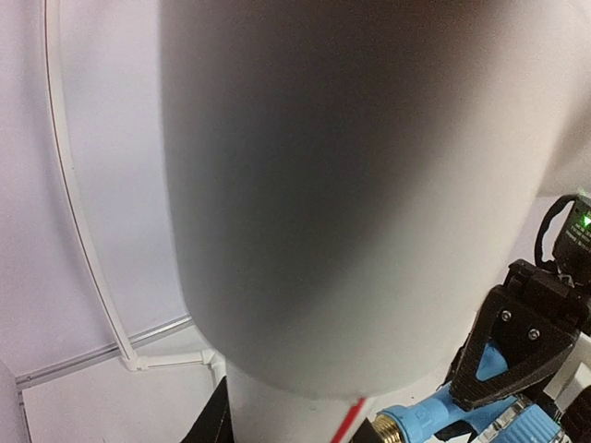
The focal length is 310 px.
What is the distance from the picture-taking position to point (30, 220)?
406mm

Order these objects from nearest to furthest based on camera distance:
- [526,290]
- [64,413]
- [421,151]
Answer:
[421,151] → [526,290] → [64,413]

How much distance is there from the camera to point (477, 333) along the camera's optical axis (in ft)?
0.47

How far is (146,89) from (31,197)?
26.5 centimetres

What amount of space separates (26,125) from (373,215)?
1.716ft

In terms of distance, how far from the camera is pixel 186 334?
0.67 meters

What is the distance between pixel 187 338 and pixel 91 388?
9.96 inches

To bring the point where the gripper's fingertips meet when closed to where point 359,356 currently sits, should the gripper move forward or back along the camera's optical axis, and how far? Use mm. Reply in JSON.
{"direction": "back", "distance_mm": 38}

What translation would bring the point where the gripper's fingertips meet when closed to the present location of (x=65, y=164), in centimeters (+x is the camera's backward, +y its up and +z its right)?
(-29.0, 12.8, -33.3)

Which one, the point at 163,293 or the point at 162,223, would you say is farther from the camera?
the point at 163,293

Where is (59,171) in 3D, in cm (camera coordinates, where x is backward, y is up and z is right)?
(-41.2, 7.2, -36.8)

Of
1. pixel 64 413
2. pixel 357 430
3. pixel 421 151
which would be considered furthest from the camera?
pixel 64 413

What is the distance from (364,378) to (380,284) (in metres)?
0.02

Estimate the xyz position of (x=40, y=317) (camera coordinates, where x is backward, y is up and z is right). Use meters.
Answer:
(-0.475, -0.206, -0.500)

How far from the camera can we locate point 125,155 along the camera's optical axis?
1.584ft

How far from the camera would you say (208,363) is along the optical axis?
0.61 m

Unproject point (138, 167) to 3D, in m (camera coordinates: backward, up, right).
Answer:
(-0.510, 0.086, -0.264)

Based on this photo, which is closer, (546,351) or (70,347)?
(546,351)

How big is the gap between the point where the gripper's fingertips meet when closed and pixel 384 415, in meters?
0.06

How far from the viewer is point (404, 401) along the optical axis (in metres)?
0.55

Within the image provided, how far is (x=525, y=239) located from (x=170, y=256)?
2.895 feet

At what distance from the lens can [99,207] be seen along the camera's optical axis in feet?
1.60

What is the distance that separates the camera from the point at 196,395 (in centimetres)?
53.8

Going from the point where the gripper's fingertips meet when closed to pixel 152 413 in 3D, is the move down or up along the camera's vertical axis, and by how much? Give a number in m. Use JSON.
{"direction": "down", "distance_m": 0.329}

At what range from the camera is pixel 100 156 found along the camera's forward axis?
45.3cm

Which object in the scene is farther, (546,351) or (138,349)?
(138,349)

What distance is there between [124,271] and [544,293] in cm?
65.6
